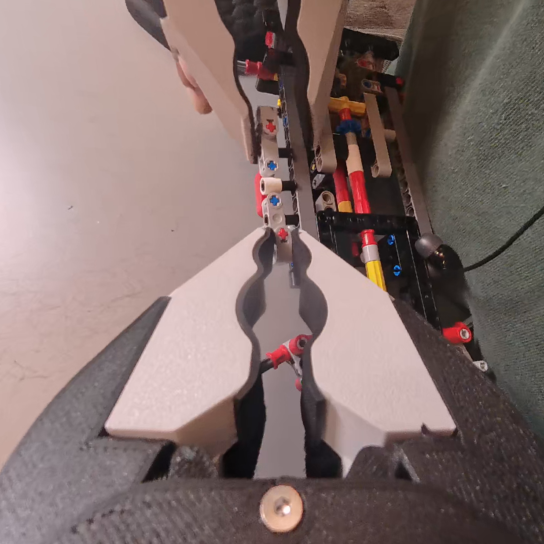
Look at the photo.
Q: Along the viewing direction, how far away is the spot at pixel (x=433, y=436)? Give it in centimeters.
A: roughly 6.3 cm
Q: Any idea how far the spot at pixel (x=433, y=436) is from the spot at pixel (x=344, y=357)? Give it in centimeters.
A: roughly 2.3 cm
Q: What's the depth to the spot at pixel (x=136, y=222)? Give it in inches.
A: roughly 8.3 in
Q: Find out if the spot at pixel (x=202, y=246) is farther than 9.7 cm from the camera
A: yes
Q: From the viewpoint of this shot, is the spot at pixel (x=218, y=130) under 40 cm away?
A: yes
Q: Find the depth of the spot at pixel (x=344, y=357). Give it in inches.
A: roughly 3.1 in
